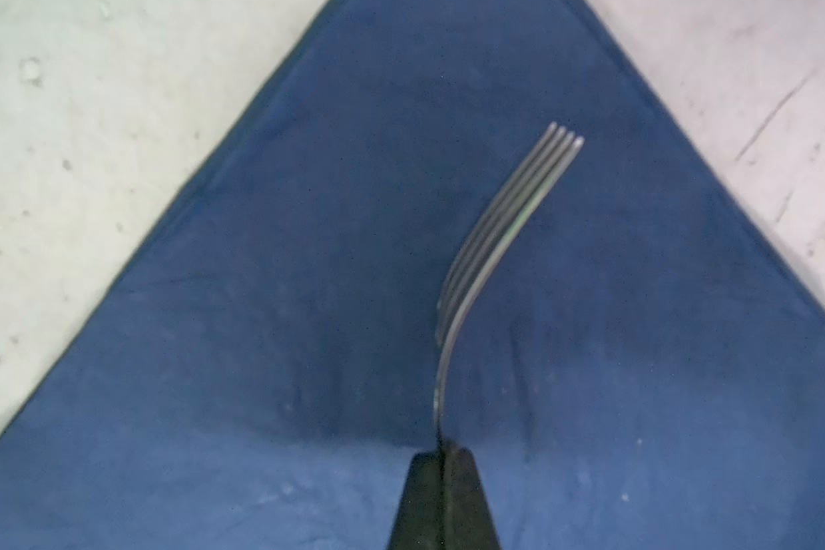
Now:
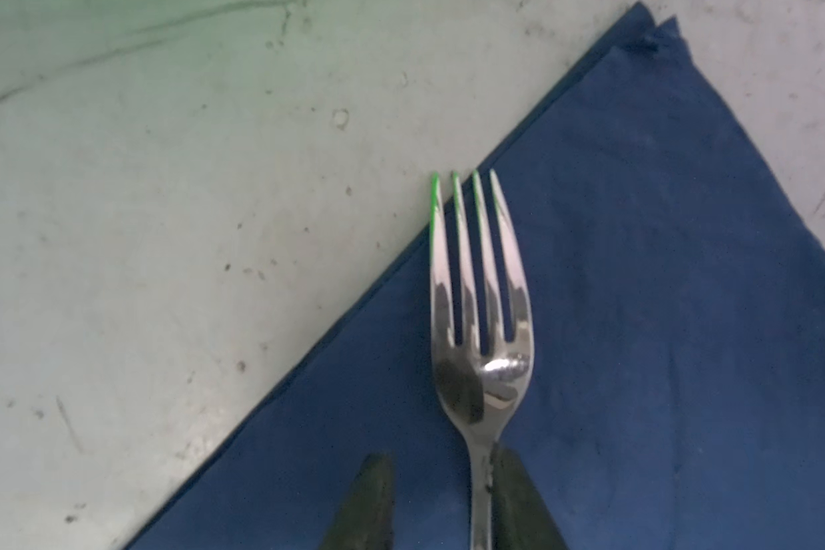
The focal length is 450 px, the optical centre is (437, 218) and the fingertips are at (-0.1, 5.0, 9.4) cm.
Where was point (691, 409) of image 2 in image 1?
[542, 397]
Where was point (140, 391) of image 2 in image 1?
out of view
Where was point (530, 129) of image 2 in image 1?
[297, 67]
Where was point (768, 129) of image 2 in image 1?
[670, 43]
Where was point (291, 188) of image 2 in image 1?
out of view
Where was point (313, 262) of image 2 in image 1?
[44, 249]
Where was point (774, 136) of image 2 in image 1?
[681, 53]
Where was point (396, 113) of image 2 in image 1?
[106, 58]
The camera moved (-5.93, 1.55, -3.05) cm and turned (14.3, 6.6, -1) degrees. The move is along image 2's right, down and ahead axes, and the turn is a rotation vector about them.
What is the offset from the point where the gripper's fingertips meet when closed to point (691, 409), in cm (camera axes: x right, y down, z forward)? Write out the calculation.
In image 1: (542, 397)
Lens distortion: small
With the camera's turn undone = (542, 397) rotated by (-14.3, -6.6, 1) degrees = (495, 541)
Disparity in x = 495 - 691 = -196 px
Pixels from centre = 495 - 437 = 58 px
Depth = (focal length × move right - pixels from centre × move ahead) / disparity = (450 × (-5.93) - 58 × (-3.05)) / (-196) = (-2668.5 - (-176.9)) / (-196) = -2491.6 / (-196) = 12.7 cm
Right of the camera ≈ 7.2 cm
Down from the camera ≈ 5.1 cm
From the fingertips = (right, down, depth) - fingertips = (7.2, 5.1, 12.7) - (-0.1, 5.0, 9.4) = (7.3, 0.1, 3.3) cm
Between the fingers? no
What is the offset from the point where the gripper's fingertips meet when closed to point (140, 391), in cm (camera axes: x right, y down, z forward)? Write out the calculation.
In image 1: out of view, so can't triangulate
Estimated depth ≈ 10.1 cm
Right of the camera ≈ -6.7 cm
Down from the camera ≈ 3.7 cm
From the fingertips = (right, down, depth) - fingertips = (-6.7, 3.7, 10.1) - (-0.1, 5.0, 9.4) = (-6.6, -1.3, 0.7) cm
Between the fingers? no
